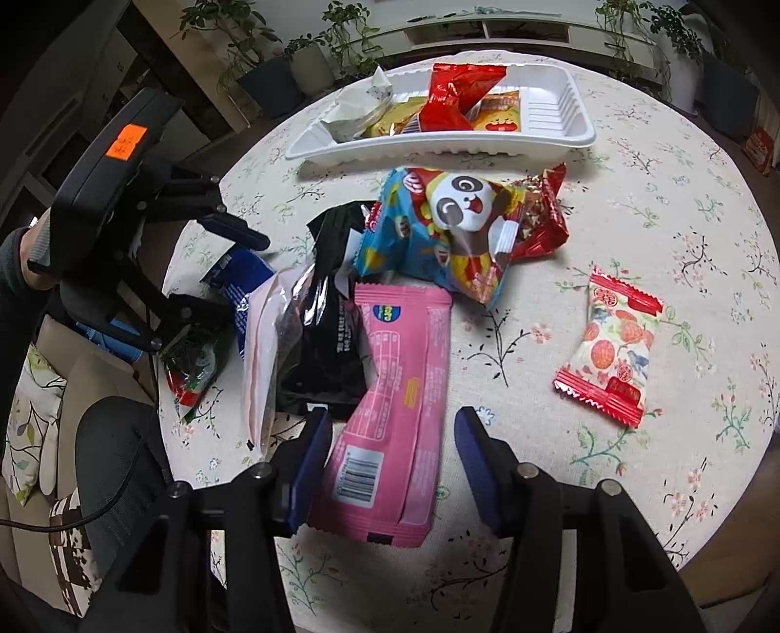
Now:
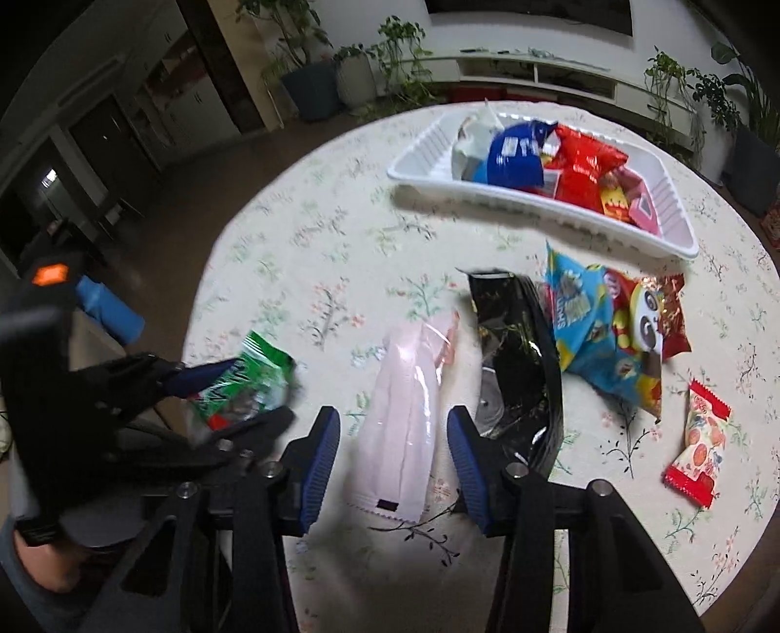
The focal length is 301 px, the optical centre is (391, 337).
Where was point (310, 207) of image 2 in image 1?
[239, 199]
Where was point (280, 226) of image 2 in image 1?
hidden
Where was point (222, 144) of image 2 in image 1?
[194, 155]
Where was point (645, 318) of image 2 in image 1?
[446, 199]
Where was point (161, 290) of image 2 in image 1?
hidden
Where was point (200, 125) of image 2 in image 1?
[170, 141]
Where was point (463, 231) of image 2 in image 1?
[347, 184]
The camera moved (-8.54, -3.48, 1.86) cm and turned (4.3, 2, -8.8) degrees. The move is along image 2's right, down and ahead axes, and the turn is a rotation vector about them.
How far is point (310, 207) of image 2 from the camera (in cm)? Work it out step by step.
In image 1: (239, 199)
Lens distortion: too large to triangulate
Depth ≈ 30.2 cm
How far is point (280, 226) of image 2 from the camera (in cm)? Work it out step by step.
In image 1: hidden, so can't triangulate
Depth ≈ 29.6 cm
